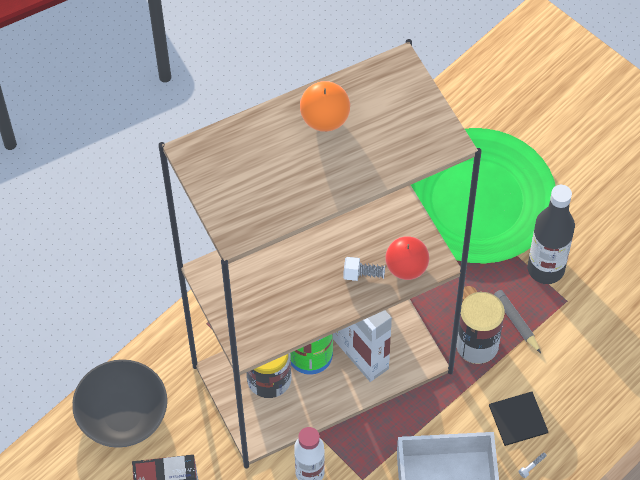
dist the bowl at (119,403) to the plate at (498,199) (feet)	2.3
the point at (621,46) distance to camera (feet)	14.0
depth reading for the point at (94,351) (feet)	12.8
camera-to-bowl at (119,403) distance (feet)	9.4
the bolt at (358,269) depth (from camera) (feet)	8.4
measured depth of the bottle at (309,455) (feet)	8.9
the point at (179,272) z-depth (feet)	8.6
